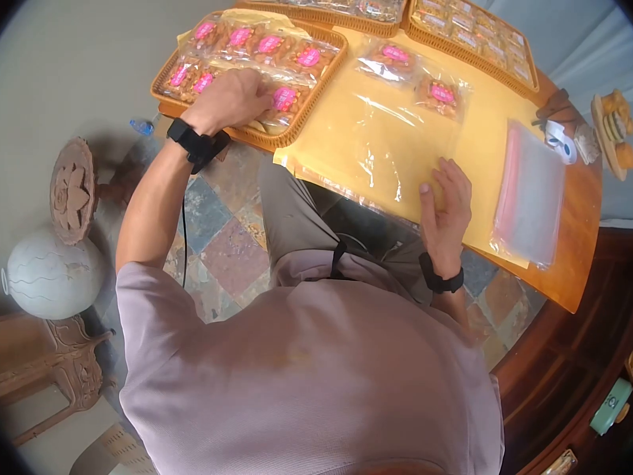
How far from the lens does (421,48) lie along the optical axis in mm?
346

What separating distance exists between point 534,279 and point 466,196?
0.939 ft

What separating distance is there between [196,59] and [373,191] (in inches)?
17.13

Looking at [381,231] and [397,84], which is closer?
[397,84]

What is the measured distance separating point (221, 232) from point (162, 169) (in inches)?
38.53

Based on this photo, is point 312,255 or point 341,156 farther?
point 312,255

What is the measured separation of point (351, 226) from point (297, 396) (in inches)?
38.72

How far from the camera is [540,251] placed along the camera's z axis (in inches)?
13.80

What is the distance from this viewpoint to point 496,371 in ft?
3.49

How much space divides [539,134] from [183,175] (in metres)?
0.68

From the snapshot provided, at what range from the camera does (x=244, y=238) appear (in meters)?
1.14

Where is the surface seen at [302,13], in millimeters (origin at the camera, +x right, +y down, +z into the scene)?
(-30, -461, 343)

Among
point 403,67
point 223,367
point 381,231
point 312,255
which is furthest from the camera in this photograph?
point 381,231

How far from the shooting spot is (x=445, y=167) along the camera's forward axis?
33.0 centimetres

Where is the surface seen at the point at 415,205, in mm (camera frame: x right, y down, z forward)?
(162, -51, 370)

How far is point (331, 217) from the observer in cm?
112.1

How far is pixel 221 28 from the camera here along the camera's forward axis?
322 mm

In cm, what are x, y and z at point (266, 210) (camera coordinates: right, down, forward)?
(-12.8, -6.9, 61.0)

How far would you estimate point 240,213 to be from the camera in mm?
1142

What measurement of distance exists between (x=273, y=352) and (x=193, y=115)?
265mm

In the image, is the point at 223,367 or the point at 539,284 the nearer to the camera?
the point at 223,367

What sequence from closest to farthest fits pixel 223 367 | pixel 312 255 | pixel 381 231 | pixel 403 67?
pixel 223 367 < pixel 403 67 < pixel 312 255 < pixel 381 231

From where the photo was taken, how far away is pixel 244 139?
1.248ft
